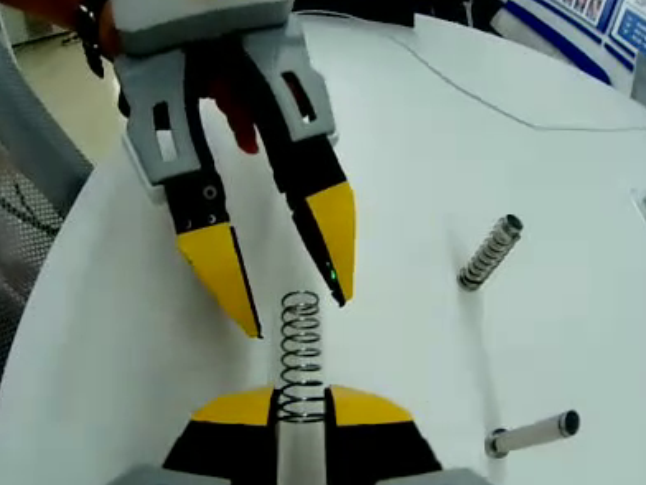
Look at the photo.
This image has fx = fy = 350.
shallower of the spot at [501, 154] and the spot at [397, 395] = spot at [397, 395]
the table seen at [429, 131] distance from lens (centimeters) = 30.1
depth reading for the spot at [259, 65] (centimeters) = 13.3
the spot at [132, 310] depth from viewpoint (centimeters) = 16.4
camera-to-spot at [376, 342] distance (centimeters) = 17.5
